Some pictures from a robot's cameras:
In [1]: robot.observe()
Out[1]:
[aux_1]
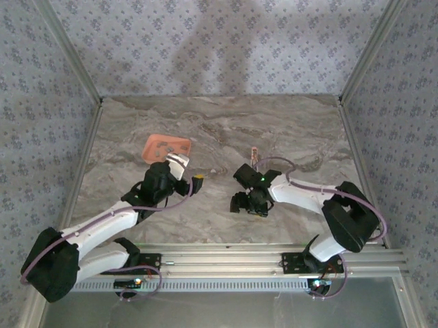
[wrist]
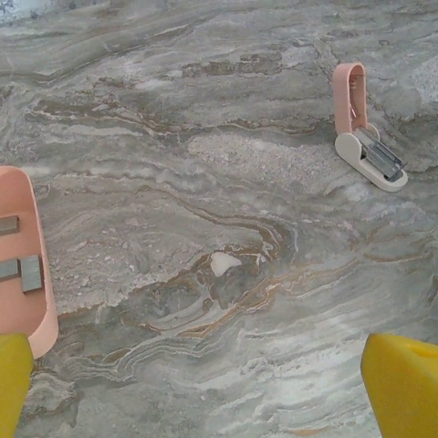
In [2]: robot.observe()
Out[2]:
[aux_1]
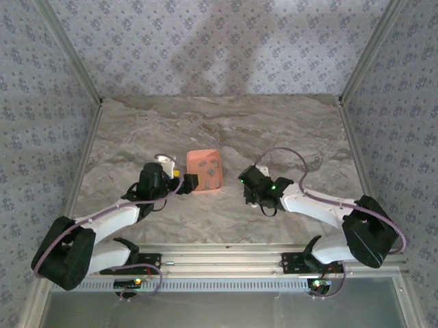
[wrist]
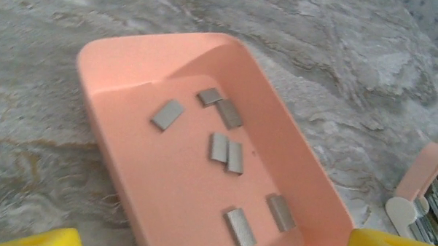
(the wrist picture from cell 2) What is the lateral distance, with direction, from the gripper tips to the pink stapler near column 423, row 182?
Right 7.1 in.
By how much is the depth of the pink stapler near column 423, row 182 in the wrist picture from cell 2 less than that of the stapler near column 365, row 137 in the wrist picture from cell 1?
2.5 in.
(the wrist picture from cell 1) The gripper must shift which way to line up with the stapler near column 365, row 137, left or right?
Right.
